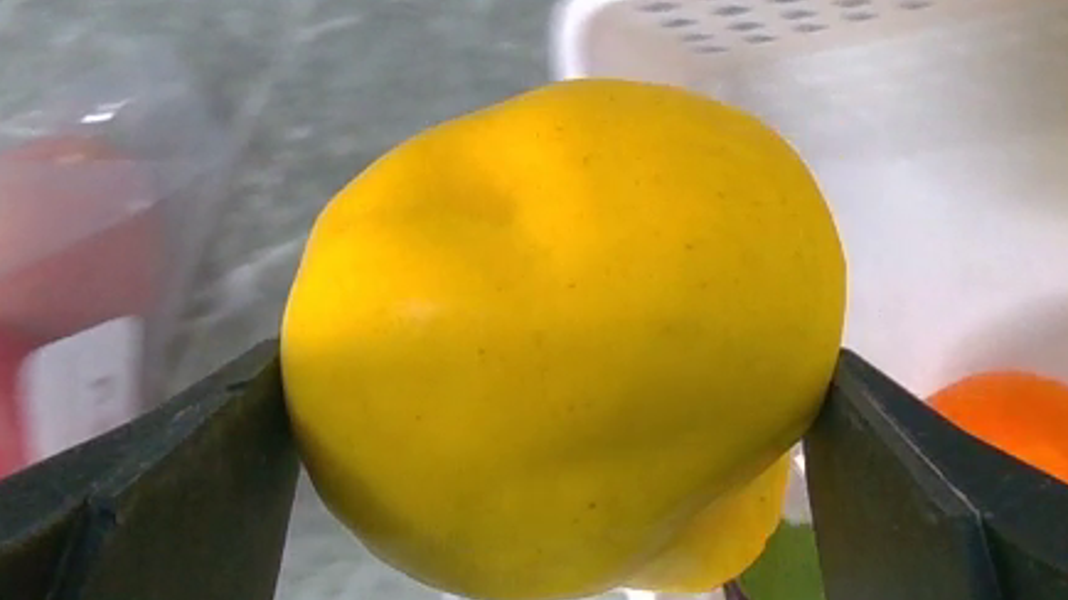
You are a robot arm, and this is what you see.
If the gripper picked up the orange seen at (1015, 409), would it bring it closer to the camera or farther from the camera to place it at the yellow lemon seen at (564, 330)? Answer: closer
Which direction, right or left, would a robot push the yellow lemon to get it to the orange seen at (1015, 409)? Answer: right
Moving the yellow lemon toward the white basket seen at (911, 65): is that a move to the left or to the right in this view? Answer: right
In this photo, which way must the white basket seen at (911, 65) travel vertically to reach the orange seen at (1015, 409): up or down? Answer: down
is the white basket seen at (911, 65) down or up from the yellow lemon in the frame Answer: up
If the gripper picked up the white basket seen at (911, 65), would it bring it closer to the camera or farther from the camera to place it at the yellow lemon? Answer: closer
